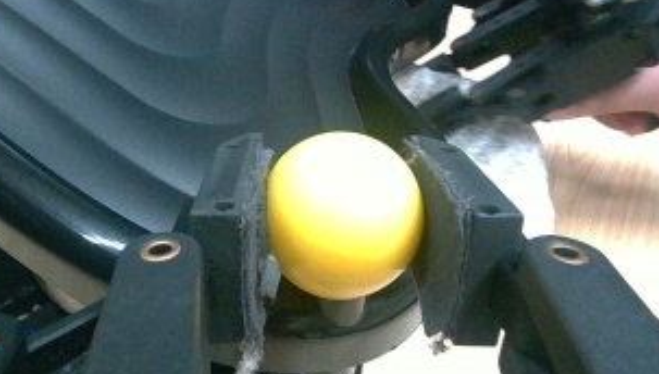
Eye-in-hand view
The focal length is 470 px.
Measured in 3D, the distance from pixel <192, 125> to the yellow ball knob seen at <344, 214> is 9 cm.
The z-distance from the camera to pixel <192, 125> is 16 cm.
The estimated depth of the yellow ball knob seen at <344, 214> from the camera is 9 cm.
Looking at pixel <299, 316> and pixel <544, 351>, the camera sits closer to pixel <544, 351>.
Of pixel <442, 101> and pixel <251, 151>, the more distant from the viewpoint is pixel <442, 101>.
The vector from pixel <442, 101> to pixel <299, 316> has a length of 18 cm.
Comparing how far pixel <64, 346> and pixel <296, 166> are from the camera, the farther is pixel <296, 166>.
